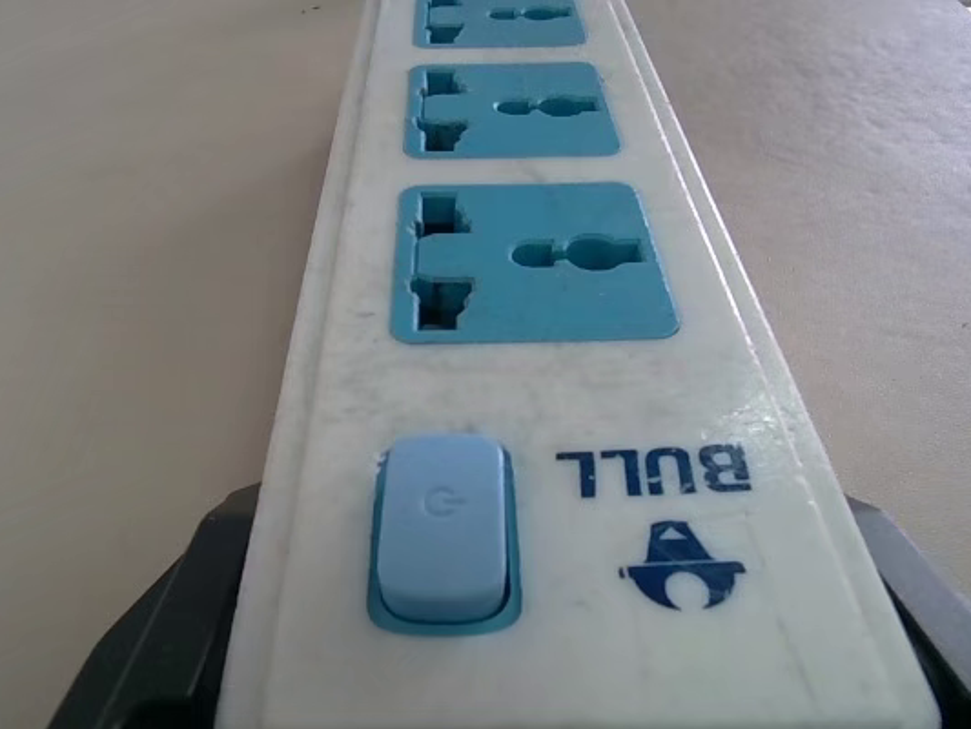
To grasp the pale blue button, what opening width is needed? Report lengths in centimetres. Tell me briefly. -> Around 1.1 centimetres across.
